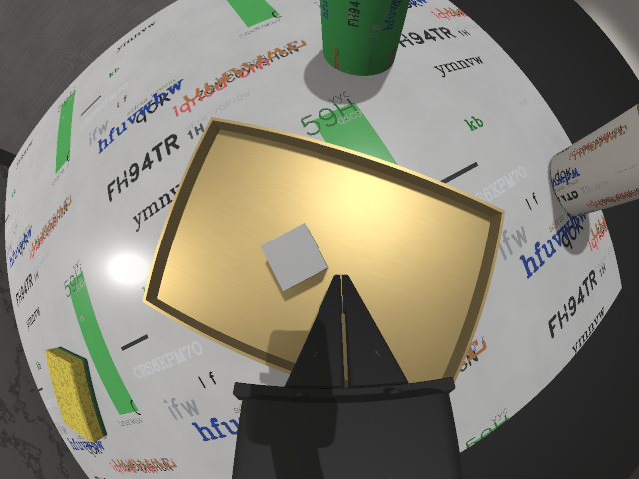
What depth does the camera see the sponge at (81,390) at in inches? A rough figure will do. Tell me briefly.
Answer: From where the picture was taken, the sponge at (81,390) is about 6 in away.
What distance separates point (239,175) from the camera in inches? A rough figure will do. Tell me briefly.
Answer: The estimated depth of point (239,175) from the camera is 7 in.
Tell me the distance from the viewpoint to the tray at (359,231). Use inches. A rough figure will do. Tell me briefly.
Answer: The tray at (359,231) is at a depth of 7 in.
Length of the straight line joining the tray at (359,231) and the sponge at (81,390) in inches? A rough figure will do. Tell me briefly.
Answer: Measured in 3D, the distance from the tray at (359,231) to the sponge at (81,390) is 13 in.
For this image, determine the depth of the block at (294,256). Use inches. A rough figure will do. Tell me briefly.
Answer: The block at (294,256) appears at a camera distance of 6 in.
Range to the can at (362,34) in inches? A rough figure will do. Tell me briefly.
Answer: The can at (362,34) appears at a camera distance of 5 in.
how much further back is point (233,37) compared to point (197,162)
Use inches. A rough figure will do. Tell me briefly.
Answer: Compared with point (197,162), point (233,37) is farther from the lens by 1 in.
